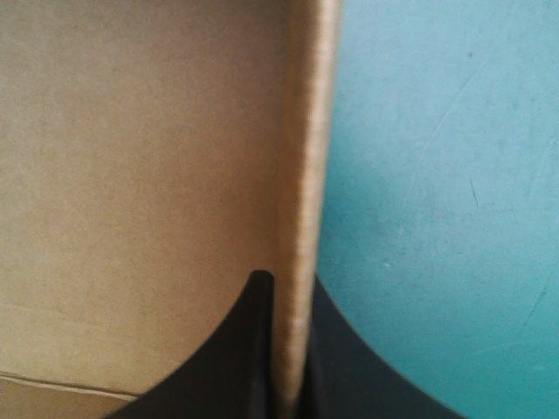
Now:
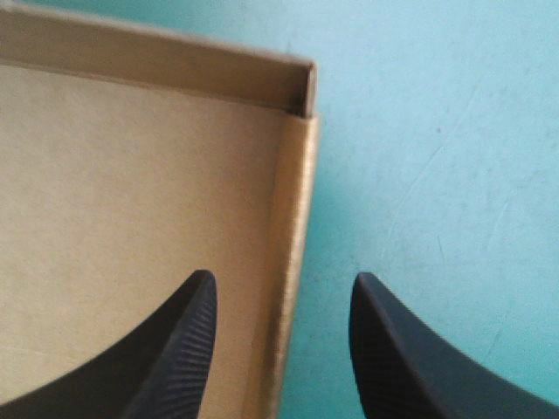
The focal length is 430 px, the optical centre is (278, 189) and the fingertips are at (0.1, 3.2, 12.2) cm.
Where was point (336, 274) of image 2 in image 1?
[351, 229]
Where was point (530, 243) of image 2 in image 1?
out of view
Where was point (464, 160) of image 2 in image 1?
[501, 89]
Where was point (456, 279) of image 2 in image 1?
[493, 230]
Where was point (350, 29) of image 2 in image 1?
out of view
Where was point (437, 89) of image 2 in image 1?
[467, 6]
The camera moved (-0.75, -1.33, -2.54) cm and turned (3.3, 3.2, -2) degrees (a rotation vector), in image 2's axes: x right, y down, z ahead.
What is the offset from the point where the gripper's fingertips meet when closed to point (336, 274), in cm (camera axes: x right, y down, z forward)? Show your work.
Match in image 1: (351, 229)
Lens distortion: small
Without the rotation = (351, 229) rotated by (-3.3, -3.2, 2) degrees = (325, 256)
Disparity in y = 256 - 274 = -18 px
Pixels from centre = 256 - 189 = 67 px
Depth = (focal length * move down - pixels from centre * move ahead) / disparity = (430 * (-1.33) - 67 * (-2.54)) / (-18) = (-571.9 - (-170.18)) / (-18) = -401.72 / (-18) = 22.3 cm
Right of the camera = (x - centre x) * depth / focal length = (336 - 278) * 22.3 / 430 = 3.0 cm
Down from the camera = (y - centre y) * depth / focal length = (274 - 189) * 22.3 / 430 = 4.4 cm
From the fingertips = (right, down, depth) - fingertips = (3.0, 4.4, 22.3) - (0.1, 3.2, 12.2) = (2.9, 1.2, 10.1) cm
Between the fingers? no
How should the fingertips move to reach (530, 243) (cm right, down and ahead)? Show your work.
Match in image 1: out of view, so can't triangulate
Estimated depth ~ 21.1 cm
Right of the camera ~ 12.2 cm
Down from the camera ~ 2.7 cm
From the fingertips = (right, down, depth) - fingertips = (12.2, 2.7, 21.1) - (0.1, 3.2, 12.2) = (12.1, -0.5, 8.9) cm
Between the fingers? no
